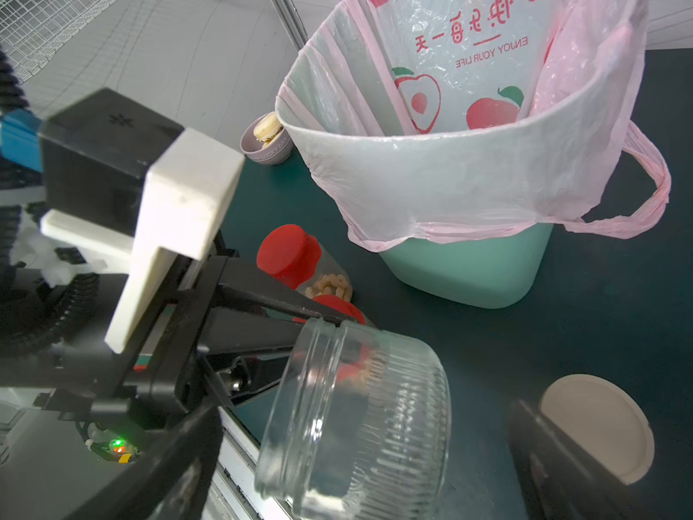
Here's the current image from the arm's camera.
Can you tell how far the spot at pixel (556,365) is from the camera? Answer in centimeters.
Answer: 29.0 cm
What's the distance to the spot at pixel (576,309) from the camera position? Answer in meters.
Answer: 0.304 m
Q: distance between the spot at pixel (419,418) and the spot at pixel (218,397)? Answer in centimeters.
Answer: 10.1 cm
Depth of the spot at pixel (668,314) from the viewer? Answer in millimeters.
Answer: 269 mm
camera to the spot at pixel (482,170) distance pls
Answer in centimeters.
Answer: 14.3 cm
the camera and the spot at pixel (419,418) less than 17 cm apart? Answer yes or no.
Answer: yes
